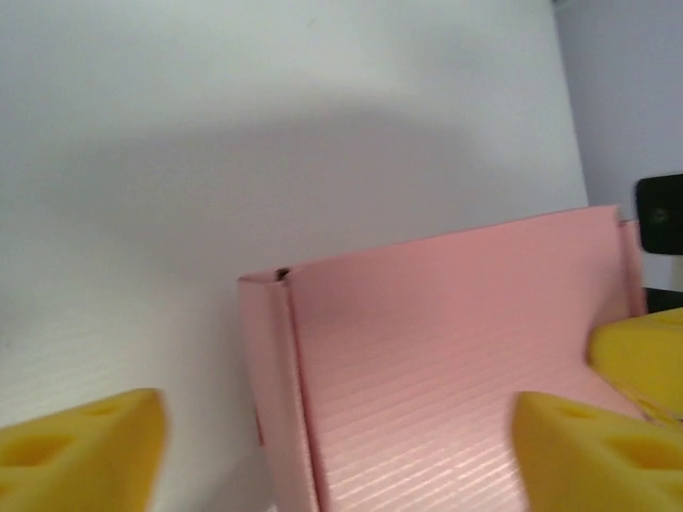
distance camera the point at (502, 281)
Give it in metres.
Around 0.150 metres
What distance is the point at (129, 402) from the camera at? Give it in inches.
Around 3.2 inches
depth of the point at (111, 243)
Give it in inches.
Around 5.4 inches
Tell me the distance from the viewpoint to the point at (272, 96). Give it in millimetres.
Around 198 millimetres
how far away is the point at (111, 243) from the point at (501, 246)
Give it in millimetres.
Around 134 millimetres
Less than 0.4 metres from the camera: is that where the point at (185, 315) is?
Yes
